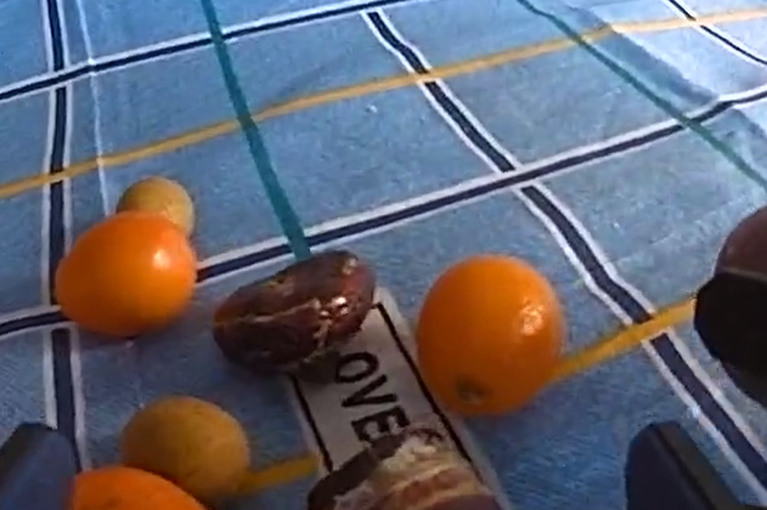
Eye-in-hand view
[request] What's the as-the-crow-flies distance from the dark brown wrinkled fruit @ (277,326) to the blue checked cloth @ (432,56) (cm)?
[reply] Around 18.5 cm
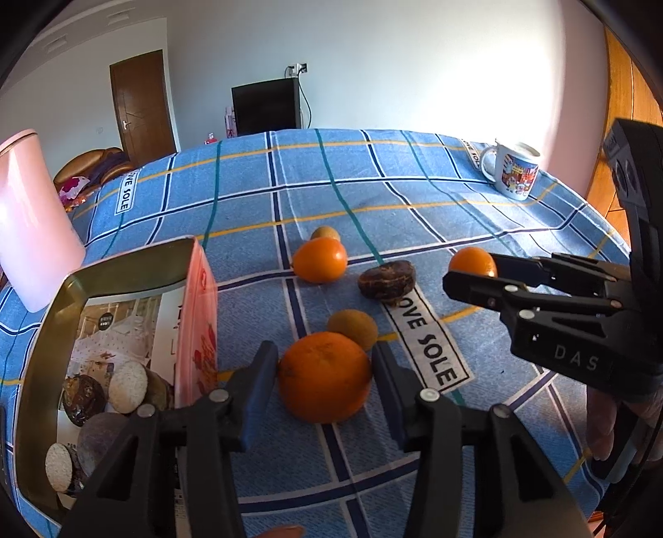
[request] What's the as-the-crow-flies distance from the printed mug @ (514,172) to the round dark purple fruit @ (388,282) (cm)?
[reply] Around 37.5 cm
